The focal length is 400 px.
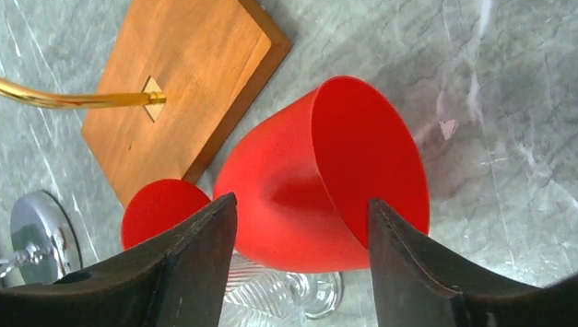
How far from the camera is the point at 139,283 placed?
0.073 m

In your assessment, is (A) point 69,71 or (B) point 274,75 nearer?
(B) point 274,75

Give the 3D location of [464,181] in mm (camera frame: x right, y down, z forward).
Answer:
(85, 9, 188)

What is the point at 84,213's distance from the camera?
44.8cm

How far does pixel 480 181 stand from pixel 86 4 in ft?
1.199

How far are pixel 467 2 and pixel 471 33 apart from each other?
0.046 feet

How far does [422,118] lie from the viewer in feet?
0.639

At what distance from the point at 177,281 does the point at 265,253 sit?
8.8cm

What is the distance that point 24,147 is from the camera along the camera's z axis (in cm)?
52.0

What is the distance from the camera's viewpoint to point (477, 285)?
0.221ft

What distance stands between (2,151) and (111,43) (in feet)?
1.098

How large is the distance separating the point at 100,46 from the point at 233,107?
0.625ft

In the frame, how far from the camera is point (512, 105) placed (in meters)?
0.169

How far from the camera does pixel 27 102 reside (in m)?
0.238

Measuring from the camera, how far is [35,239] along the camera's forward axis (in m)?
0.492

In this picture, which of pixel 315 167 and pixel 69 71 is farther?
pixel 69 71

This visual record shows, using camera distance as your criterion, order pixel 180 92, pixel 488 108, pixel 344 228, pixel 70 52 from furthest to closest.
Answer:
pixel 70 52 > pixel 180 92 > pixel 488 108 > pixel 344 228

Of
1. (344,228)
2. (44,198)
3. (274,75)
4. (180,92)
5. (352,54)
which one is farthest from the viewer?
(44,198)

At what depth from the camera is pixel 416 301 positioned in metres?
0.075

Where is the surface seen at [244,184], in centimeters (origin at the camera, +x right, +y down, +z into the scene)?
(-1.9, 0.9, 17.5)

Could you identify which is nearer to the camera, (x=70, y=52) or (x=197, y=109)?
(x=197, y=109)

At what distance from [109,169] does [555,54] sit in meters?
0.334

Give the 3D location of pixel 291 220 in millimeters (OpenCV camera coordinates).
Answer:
(1, 22, 157)
